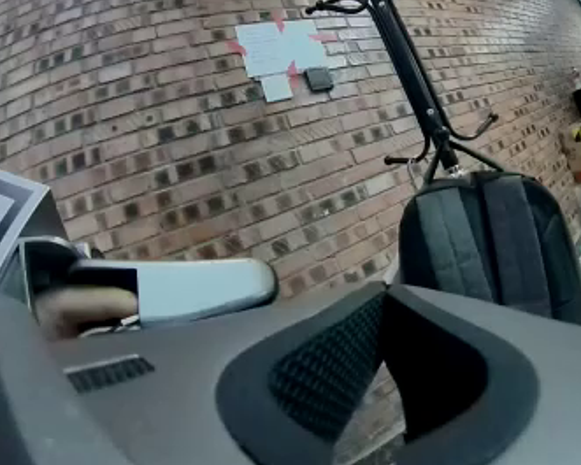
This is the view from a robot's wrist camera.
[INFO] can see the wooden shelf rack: NO
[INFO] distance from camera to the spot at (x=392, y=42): 37 centimeters
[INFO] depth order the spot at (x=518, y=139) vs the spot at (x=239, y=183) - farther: The spot at (x=518, y=139)
